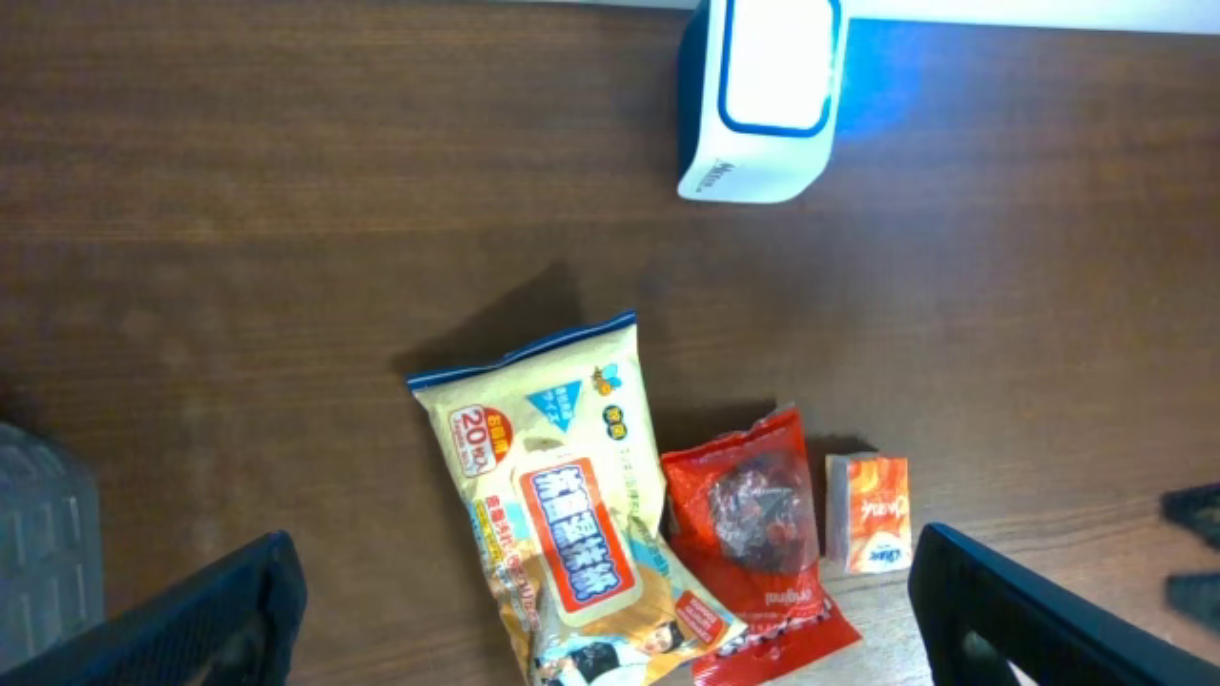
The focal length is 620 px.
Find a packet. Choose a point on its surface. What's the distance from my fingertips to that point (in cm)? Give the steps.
Where the fingertips would meet: at (606, 563), depth ≈ 9.5 cm
Packet: at (612, 616), depth ≈ 34.0 cm
Forward = object depth - fingertip depth = 34.0 - 9.5 = 24.5 cm
Right of the fingertips ≈ 0.1 cm
Down from the fingertips ≈ 11.6 cm
Distance = √(forward² + right² + down²) = √(24.5² + 0.1² + 11.6²) = 27.1 cm
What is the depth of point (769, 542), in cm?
38.6
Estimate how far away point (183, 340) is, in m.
0.35
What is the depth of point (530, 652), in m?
0.35
